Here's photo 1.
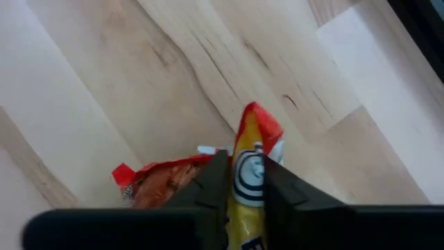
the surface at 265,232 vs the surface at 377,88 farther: The surface at 377,88.
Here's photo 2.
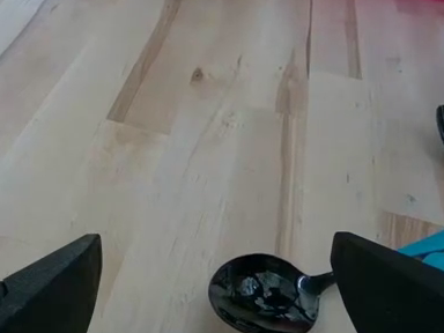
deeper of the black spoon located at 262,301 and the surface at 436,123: The surface at 436,123.
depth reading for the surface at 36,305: 65 millimeters.
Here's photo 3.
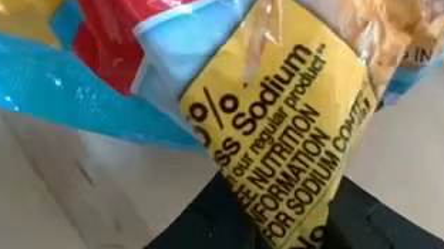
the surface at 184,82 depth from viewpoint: 66 millimeters.
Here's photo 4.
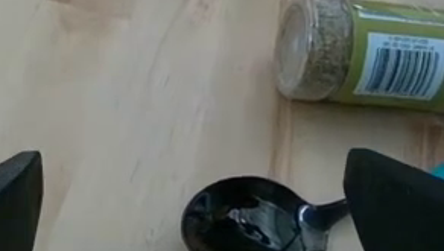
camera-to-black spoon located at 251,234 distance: 162 millimeters.
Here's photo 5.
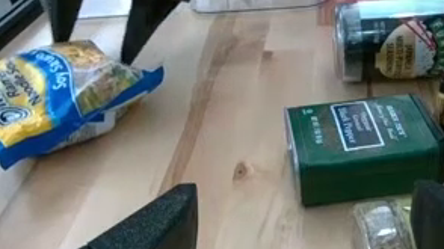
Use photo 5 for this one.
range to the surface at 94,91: 342 millimeters.
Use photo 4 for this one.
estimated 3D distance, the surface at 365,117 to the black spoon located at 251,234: 97 millimeters.
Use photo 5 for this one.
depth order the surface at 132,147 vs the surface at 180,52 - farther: The surface at 180,52.
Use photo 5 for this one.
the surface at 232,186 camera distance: 292 millimeters.
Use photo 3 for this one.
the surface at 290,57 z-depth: 66 millimeters.
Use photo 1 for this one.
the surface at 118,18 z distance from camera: 131 millimeters.
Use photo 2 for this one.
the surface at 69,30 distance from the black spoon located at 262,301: 256 millimeters.
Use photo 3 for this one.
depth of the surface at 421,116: 130 millimeters.
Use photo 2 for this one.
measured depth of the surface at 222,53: 307 millimeters.
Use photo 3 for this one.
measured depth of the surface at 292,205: 70 millimeters.
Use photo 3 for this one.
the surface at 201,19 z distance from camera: 66 millimeters.
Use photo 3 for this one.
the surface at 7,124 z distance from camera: 119 millimeters.
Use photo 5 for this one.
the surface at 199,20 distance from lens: 494 millimeters.
